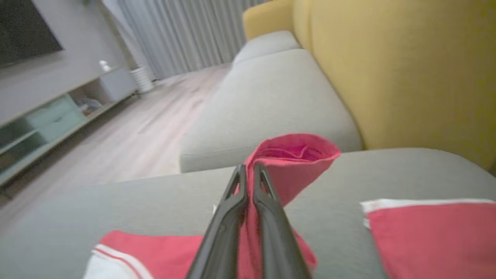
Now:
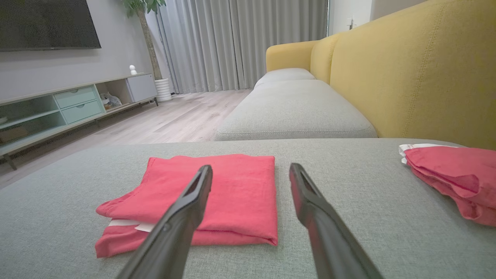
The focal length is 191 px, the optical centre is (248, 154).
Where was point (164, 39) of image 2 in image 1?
[131, 21]
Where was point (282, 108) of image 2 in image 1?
[249, 111]
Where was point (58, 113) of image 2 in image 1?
[37, 133]
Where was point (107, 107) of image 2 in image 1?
[87, 112]
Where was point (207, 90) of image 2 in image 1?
[189, 70]
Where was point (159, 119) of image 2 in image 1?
[143, 115]
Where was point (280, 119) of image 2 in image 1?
[245, 128]
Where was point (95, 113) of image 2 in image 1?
[76, 123]
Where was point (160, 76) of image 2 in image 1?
[136, 66]
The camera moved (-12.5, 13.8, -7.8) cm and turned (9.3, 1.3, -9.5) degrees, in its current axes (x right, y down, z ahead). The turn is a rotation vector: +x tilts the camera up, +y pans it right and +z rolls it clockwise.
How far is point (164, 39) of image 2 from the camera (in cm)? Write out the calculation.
In image 1: (131, 21)
Lens distortion: small
Corrected for the turn = (131, 21) rotated by (-9.3, -1.3, 9.5) degrees = (156, 46)
Disparity in x = 156 - 164 = -8 px, too small to triangulate
Depth: about 350.5 cm
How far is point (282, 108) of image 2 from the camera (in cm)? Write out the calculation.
In image 1: (249, 111)
Lens distortion: small
Corrected for the turn = (249, 111) rotated by (-9.3, -1.3, 9.5) degrees = (249, 143)
Disparity in y = 143 - 108 = 35 px
Pixels from centre = 143 - 154 = -11 px
Depth = (focal length * move down - pixels from centre * move ahead) / disparity = (191 * 13.8 - (-11) * (-7.8)) / 35 = (2635.8 - 85.8) / 35 = 2550 / 35 = 72.9 cm
